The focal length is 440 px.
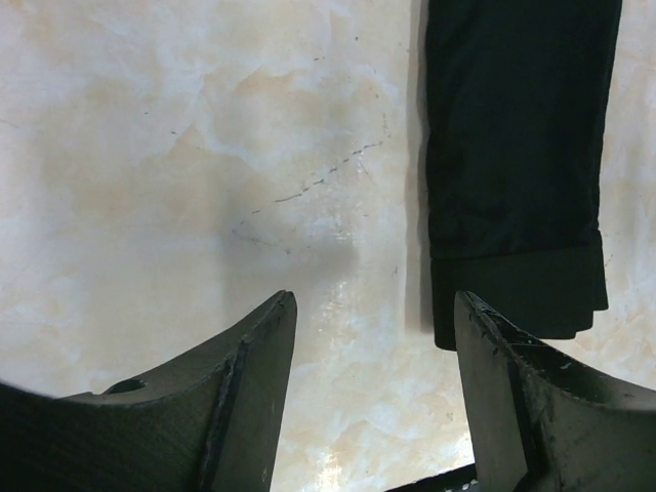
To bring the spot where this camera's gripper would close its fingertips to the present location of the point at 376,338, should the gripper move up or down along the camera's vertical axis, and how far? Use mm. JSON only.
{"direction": "down", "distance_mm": 21}

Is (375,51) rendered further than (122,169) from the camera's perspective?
Yes

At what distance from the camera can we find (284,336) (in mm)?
129

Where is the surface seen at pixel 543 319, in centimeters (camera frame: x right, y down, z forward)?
(9.3, 3.2, 18.2)

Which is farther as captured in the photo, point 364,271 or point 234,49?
point 364,271

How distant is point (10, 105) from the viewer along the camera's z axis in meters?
0.136

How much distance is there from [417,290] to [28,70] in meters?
0.157

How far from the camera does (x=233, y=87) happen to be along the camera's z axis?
0.509 ft

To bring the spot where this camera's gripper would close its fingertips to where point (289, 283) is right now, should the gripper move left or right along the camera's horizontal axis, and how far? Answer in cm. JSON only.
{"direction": "left", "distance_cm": 3.0}

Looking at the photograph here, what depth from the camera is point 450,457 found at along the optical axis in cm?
22.1

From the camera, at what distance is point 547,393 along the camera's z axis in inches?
2.63

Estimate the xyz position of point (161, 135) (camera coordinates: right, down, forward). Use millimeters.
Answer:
(-54, -36, 150)

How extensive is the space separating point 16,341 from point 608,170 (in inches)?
10.70

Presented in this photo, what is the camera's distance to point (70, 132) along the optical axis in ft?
0.465

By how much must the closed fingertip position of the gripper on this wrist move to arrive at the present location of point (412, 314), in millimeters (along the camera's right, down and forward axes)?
(23, 11, 49)

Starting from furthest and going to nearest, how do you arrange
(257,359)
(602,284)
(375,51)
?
(602,284), (375,51), (257,359)

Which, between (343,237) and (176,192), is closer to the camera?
(176,192)

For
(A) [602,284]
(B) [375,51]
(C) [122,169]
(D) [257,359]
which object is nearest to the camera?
(D) [257,359]

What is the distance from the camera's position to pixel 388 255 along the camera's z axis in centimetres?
18.8

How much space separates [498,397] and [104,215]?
0.129 metres

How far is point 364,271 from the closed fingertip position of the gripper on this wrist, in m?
0.037

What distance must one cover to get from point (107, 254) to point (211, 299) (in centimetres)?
3.7

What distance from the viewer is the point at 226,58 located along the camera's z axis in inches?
6.01

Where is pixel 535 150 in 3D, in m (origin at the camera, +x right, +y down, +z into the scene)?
(0.088, -0.040, 0.178)

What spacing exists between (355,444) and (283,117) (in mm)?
143

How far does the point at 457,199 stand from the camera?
173 millimetres

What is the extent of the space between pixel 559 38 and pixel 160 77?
15.6cm
